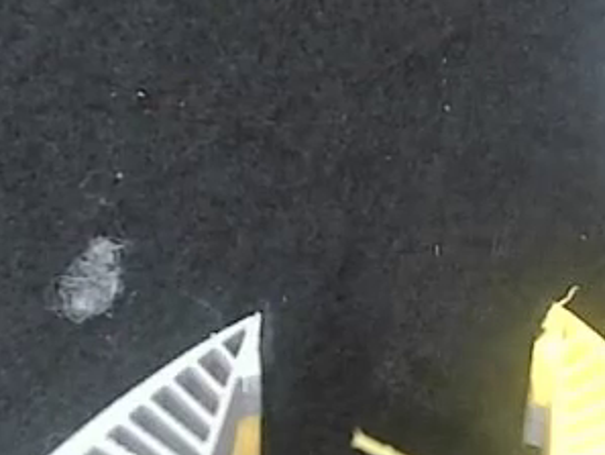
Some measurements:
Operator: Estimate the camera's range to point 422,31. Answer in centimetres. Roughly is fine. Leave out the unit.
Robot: 15
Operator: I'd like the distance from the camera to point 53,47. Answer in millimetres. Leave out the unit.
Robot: 147
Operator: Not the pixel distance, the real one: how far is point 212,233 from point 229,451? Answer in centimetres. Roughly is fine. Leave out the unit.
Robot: 4
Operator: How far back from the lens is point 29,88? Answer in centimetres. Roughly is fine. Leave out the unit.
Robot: 15
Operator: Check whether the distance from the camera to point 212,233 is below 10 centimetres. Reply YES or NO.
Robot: NO
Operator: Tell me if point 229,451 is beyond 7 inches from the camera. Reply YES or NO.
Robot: NO
